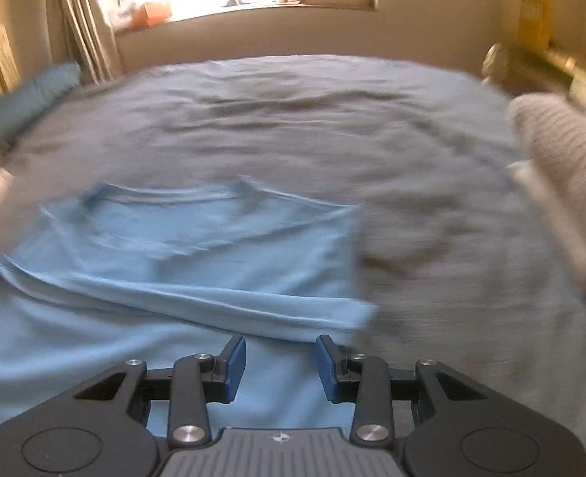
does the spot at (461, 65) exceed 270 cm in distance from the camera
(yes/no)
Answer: No
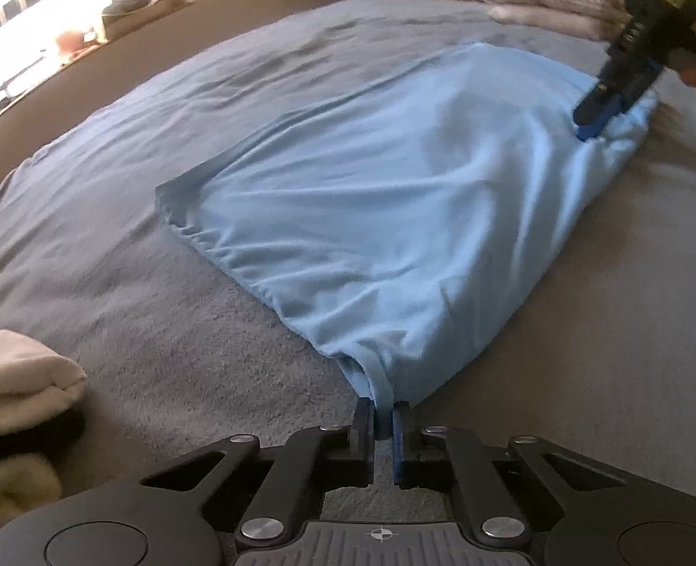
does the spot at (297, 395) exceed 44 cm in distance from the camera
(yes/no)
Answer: No
